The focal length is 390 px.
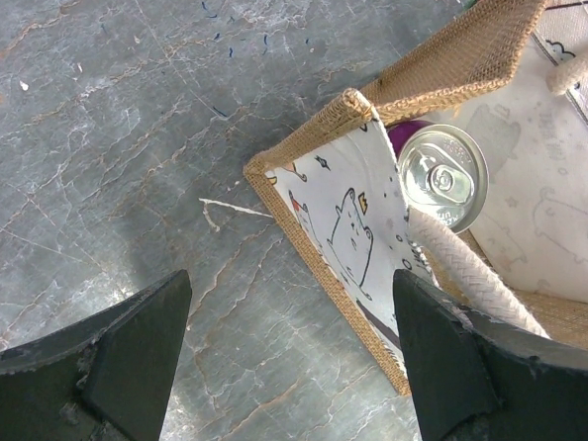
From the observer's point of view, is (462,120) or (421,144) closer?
(421,144)

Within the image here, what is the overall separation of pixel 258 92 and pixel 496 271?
242 millimetres

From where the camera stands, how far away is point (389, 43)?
30.7 cm

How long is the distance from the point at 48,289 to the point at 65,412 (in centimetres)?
19.7

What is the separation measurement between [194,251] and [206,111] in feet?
0.313

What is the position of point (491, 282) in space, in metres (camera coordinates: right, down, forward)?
(0.053, 0.017, 0.102)

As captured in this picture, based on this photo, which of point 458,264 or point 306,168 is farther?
point 306,168

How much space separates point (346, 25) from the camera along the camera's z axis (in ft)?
0.971

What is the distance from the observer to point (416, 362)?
118mm

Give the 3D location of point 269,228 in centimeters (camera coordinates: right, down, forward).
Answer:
(-1.7, 0.6, 27.5)

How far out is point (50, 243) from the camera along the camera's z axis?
0.233m

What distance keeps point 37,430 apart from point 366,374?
0.270 metres

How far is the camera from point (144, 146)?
9.84 inches

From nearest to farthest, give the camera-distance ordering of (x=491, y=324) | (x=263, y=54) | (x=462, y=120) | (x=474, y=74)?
(x=491, y=324), (x=474, y=74), (x=462, y=120), (x=263, y=54)

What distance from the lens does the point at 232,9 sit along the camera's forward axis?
26.9 centimetres

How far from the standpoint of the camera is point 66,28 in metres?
0.237

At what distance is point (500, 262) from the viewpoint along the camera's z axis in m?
0.312
